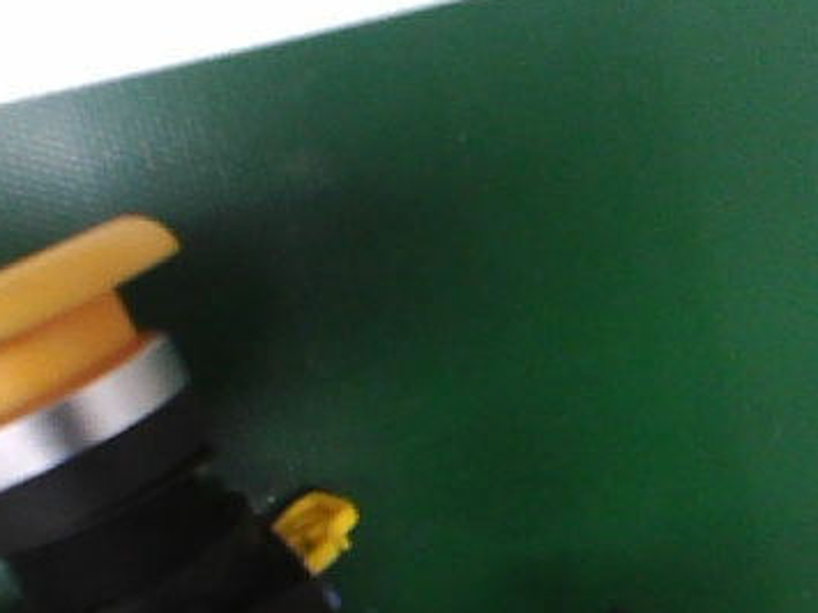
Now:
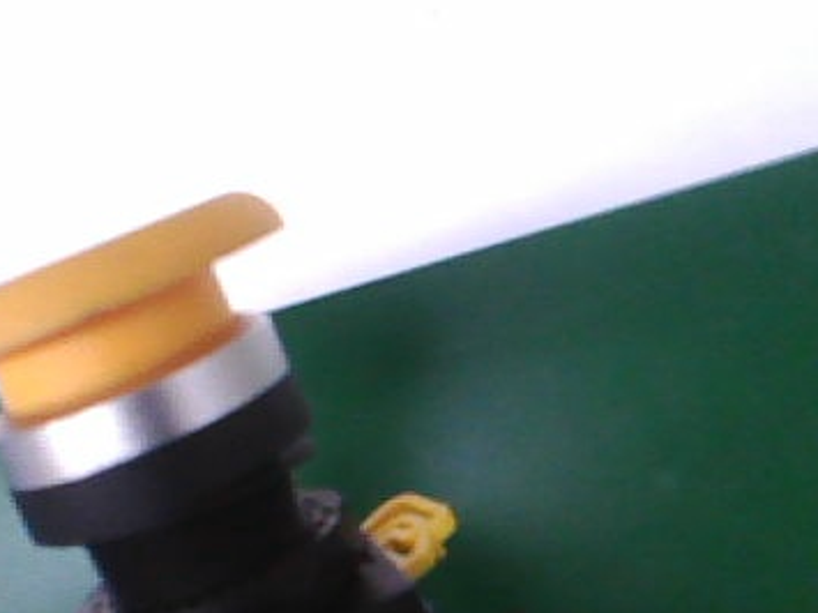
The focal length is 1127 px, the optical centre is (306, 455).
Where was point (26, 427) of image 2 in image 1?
moved
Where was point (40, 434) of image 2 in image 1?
moved
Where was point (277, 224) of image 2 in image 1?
moved
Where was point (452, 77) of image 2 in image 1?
out of view
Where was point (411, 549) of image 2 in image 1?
moved
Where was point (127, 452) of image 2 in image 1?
moved
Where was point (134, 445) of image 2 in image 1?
moved
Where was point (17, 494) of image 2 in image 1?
on the gripper
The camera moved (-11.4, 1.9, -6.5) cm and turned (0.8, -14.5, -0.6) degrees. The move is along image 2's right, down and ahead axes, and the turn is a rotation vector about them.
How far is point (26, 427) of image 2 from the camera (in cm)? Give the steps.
In image 1: it moved, so can't triangulate
Depth ≈ 10.8 cm
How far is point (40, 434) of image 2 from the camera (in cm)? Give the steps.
In image 1: it moved, so can't triangulate
Depth ≈ 10.7 cm
